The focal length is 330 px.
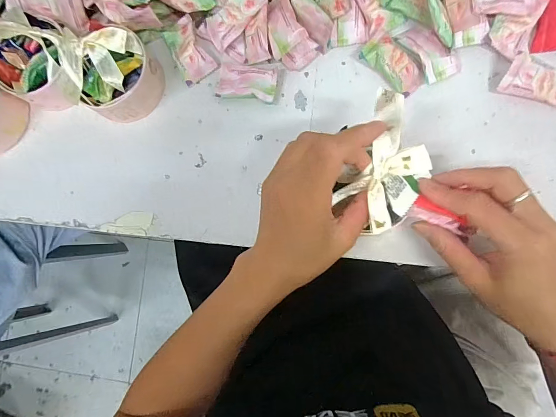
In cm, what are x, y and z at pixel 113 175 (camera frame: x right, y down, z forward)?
(-17.8, -3.5, 36.1)

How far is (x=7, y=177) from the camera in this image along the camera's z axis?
15.06 inches

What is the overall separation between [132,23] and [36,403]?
1.40 metres

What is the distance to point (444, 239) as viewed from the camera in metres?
0.26

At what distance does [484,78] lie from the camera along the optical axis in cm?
31.7

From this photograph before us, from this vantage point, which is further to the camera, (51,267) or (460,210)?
(51,267)

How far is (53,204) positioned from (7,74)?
13.9 centimetres

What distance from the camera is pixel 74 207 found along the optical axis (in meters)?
0.36

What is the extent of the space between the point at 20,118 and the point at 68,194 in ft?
0.33

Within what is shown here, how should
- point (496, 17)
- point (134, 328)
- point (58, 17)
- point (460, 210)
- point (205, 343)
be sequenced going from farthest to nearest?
point (134, 328), point (58, 17), point (496, 17), point (205, 343), point (460, 210)

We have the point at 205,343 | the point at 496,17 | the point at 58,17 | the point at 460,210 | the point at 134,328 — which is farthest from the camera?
the point at 134,328

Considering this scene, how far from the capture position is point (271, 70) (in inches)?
13.15

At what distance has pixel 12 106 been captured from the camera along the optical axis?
356 mm

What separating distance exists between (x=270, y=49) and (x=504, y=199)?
242 mm

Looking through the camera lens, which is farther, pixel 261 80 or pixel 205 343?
pixel 261 80

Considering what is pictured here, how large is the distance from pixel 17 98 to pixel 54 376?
3.861ft

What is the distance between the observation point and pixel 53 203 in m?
0.36

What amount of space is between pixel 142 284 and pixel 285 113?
3.303ft

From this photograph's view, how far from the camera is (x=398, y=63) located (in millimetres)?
315

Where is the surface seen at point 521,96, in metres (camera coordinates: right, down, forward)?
(0.222, -0.102, 0.305)

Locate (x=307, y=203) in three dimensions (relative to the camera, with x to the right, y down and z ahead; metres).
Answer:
(0.019, -0.003, 0.218)

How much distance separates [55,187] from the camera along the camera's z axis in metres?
0.37
